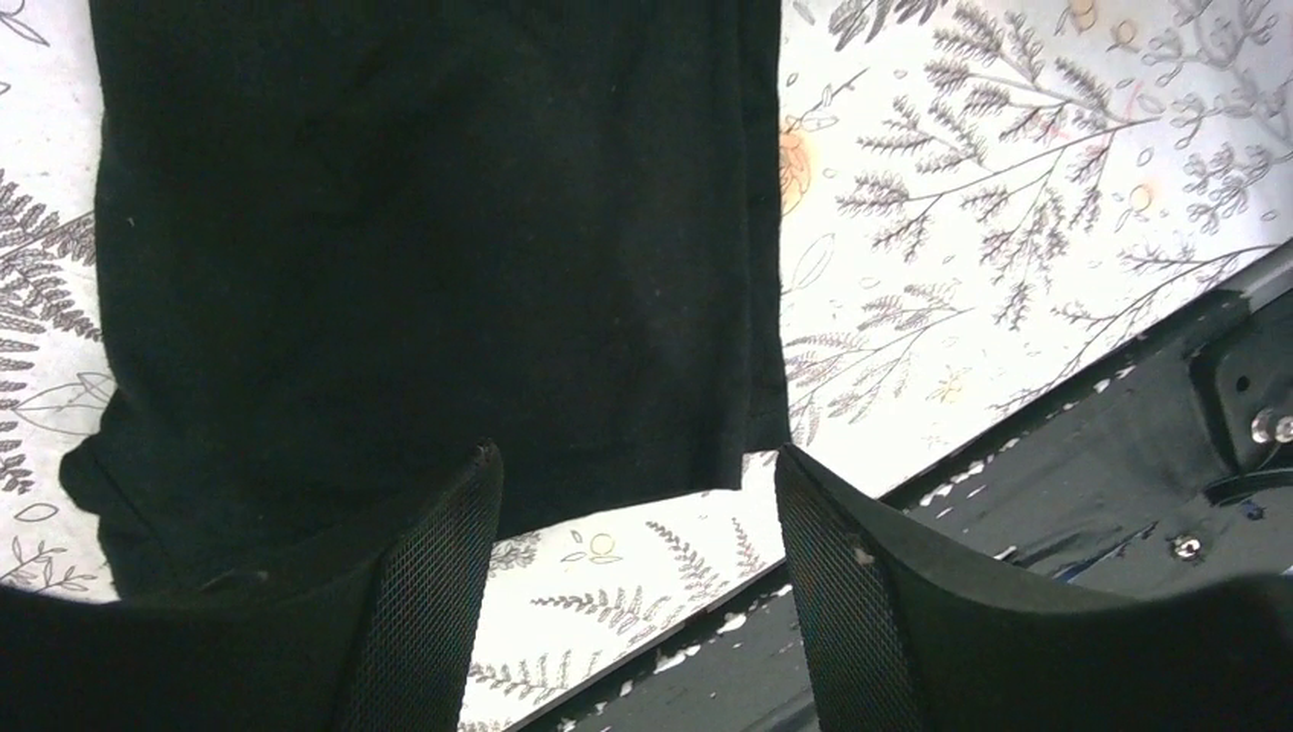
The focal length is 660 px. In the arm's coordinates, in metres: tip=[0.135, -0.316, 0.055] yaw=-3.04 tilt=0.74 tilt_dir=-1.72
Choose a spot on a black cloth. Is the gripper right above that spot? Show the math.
Black cloth: at (438, 199)
Spot straight below the gripper: (607, 413)
Error right in the picture ≈ -0.044 m
Error up in the picture ≈ 0.060 m
Picture right, in the arm's axes = (cos(yaw), sin(yaw)) = (cos(-3.04), sin(-3.04)) = (-0.995, -0.101)
Picture up, in the arm's axes = (-sin(yaw), cos(yaw)) = (0.101, -0.995)
Move = error right * picture right + error up * picture up = -0.044 * (-0.995, -0.101) + 0.060 * (0.101, -0.995) = (0.050, -0.055) m
Target = tip + move = (0.135, -0.316) + (0.050, -0.055) = (0.185, -0.371) m
Distance to move = sqrt(0.050^2 + (-0.055)^2) = 0.074 m
Lined up (within 0.02 m)? 0.074 >= 0.02, so no
